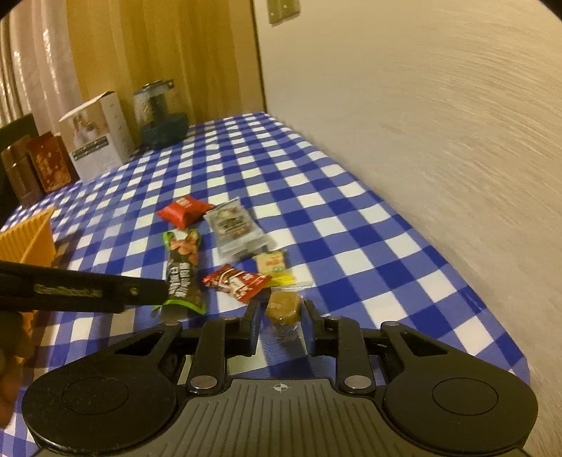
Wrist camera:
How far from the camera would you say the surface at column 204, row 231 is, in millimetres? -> about 292 mm
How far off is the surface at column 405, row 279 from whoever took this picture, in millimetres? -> about 205 mm
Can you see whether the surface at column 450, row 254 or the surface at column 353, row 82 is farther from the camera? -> the surface at column 353, row 82
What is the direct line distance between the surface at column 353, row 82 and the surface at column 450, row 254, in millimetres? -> about 230 mm
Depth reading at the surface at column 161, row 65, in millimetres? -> about 521 mm
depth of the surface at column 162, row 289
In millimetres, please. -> about 165 mm
